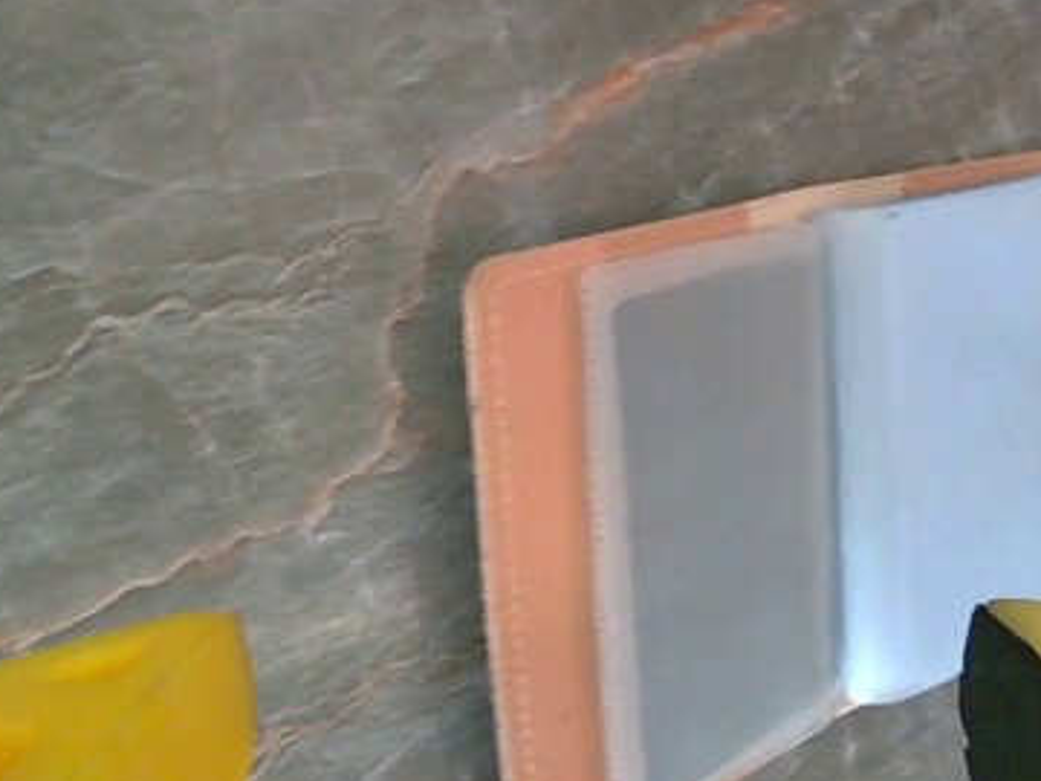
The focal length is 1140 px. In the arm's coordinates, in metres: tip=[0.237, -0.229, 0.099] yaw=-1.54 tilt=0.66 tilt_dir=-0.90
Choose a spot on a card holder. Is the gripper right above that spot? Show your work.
Card holder: pixel (787, 429)
Going straight down, the gripper lands at: (299, 447)
Offset right in the image ≈ 0.082 m
Offset up in the image ≈ -0.006 m
Image right, in the arm's axes = (cos(yaw), sin(yaw)) = (cos(-1.54), sin(-1.54)) = (0.031, -1.000)
Image up, in the arm's axes = (-sin(yaw), cos(yaw)) = (1.000, 0.031)
Move = offset right × image right + offset up × image up = 0.082 × (0.031, -1.000) + (-0.006) × (1.000, 0.031) = (-0.003, -0.082) m
New position = tip + move = (0.237, -0.229) + (-0.003, -0.082) = (0.234, -0.311) m
Length of the move = √((-0.003)² + (-0.082)²) = 0.082 m
Lined up (within 0.02 m)? 0.082 ≥ 0.02, so no
